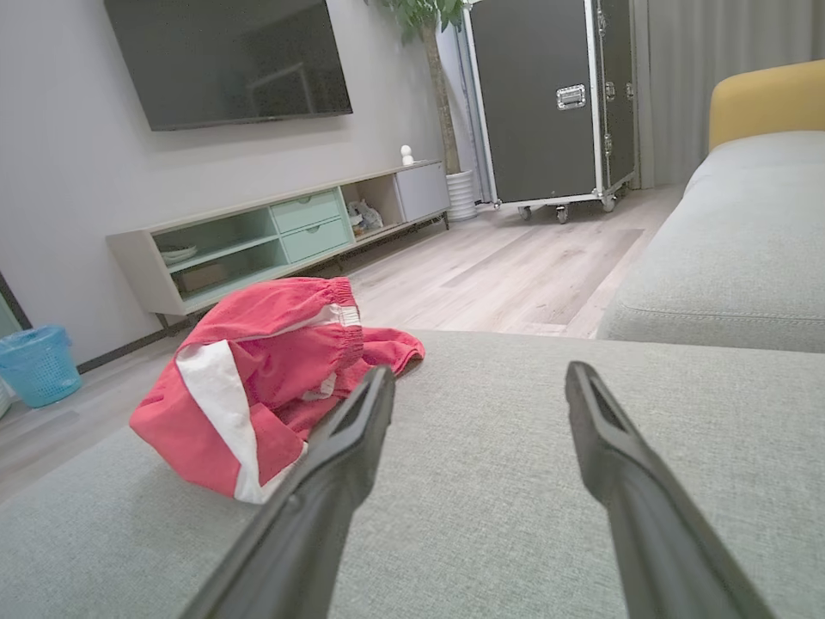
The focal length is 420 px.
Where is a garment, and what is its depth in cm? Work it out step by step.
Location: (277, 355)
Opposite edges: (172, 465), (353, 299)
Span in pixels = √((353 − 172)² + (465 − 299)²) = 246 px
Physical span ≈ 17.9 cm
Distance from the camera = focal length × physical span / span in pixels = 420 × 17.9 / 246 = 30.6 cm
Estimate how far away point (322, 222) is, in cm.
222.5
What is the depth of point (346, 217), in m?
2.34
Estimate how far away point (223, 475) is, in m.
0.28
